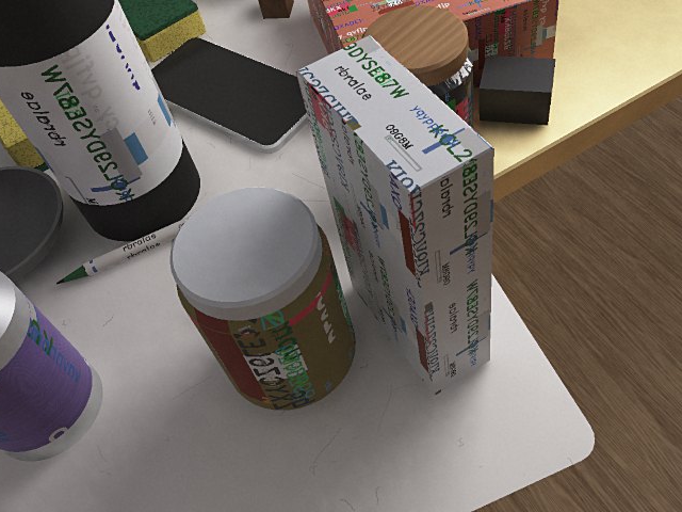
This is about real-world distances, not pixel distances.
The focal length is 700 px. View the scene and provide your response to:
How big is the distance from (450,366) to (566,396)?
0.223 ft

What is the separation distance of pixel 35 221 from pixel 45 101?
0.495 ft

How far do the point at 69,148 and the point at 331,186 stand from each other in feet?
0.582

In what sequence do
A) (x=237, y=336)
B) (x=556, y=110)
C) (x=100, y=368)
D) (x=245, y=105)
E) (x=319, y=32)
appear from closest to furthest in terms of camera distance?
1. (x=237, y=336)
2. (x=100, y=368)
3. (x=556, y=110)
4. (x=245, y=105)
5. (x=319, y=32)

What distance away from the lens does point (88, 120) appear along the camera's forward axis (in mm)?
420

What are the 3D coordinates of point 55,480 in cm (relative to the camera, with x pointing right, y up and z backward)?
(-16.2, -12.8, -40.8)

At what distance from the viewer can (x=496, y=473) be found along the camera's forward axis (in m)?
0.368

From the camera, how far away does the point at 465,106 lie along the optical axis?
43.8cm

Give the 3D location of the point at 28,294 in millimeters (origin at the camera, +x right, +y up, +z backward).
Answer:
(-215, -27, -494)

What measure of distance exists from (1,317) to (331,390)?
17.6cm

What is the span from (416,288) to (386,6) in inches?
11.04

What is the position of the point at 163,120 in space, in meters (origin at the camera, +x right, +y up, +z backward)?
(-0.117, 0.089, -0.468)

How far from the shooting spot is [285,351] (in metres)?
0.352

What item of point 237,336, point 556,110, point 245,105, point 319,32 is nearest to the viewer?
point 237,336

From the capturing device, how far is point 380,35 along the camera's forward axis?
42.6 cm

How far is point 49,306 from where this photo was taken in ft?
1.589

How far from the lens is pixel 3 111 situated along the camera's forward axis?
56.1 cm

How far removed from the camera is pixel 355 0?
1.732ft

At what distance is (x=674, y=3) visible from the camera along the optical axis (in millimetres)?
571

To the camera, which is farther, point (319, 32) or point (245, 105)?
point (319, 32)

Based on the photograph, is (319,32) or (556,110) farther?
(319,32)

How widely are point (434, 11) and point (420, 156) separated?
198 mm

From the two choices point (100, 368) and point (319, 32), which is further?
point (319, 32)
